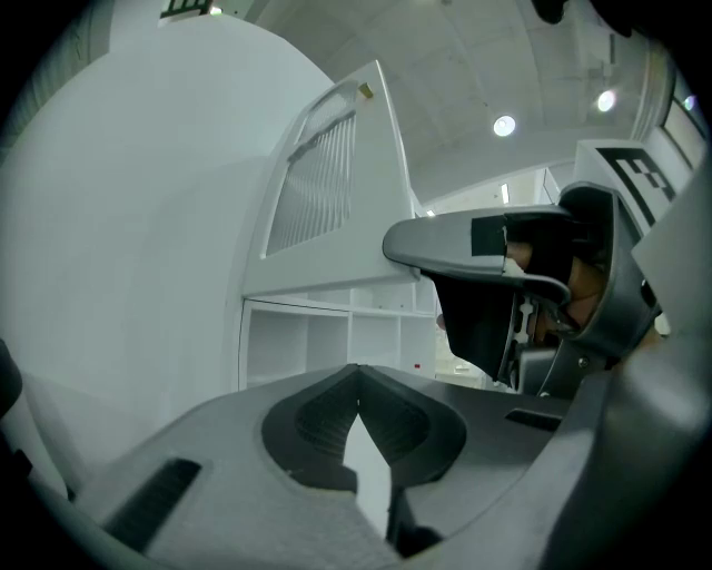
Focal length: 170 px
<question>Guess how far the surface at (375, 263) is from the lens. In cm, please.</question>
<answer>About 13 cm</answer>
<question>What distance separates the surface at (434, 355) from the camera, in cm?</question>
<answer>About 87 cm</answer>
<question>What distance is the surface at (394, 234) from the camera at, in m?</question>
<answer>About 0.10 m</answer>
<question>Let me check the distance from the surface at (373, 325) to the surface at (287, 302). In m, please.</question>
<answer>About 0.62 m</answer>
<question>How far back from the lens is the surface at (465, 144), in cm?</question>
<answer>About 355 cm</answer>
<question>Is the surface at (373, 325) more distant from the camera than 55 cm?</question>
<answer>Yes</answer>
